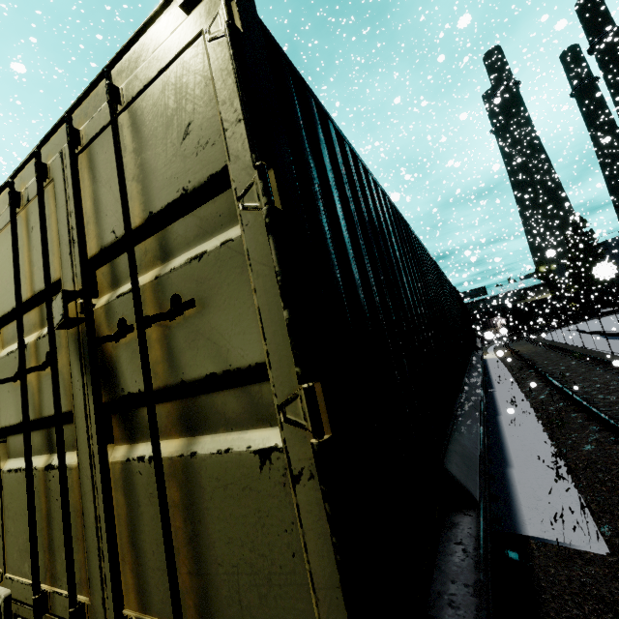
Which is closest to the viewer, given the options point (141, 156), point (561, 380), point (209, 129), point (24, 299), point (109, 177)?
point (209, 129)

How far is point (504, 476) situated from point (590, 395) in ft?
18.7

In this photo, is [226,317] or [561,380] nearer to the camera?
[226,317]

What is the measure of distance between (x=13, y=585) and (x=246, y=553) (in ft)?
6.15

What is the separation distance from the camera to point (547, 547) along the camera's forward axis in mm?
3432

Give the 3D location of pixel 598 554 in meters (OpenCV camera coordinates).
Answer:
(3.05, 2.59, 3.27)

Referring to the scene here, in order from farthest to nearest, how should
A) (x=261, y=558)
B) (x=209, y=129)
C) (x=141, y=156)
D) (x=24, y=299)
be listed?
(x=24, y=299), (x=141, y=156), (x=209, y=129), (x=261, y=558)

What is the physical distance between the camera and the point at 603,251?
2372 inches

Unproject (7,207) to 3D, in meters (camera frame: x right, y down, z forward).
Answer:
(-2.02, -0.68, 2.07)

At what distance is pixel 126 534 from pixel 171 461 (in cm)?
46

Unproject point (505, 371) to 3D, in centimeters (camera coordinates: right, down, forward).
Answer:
(995, 317, 1573)

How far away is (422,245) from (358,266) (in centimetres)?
392

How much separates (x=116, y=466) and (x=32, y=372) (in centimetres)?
94

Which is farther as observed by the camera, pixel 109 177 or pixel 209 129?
pixel 109 177

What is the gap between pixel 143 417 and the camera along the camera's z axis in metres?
1.34

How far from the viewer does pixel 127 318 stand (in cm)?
138

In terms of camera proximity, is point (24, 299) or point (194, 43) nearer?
point (194, 43)

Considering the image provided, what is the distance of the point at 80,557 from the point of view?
1475 millimetres

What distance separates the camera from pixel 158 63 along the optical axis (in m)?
1.33

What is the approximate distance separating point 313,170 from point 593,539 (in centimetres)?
493

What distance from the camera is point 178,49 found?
4.15 feet

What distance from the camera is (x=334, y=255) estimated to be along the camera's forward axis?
4.71 ft

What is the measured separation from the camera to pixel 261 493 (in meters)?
0.98
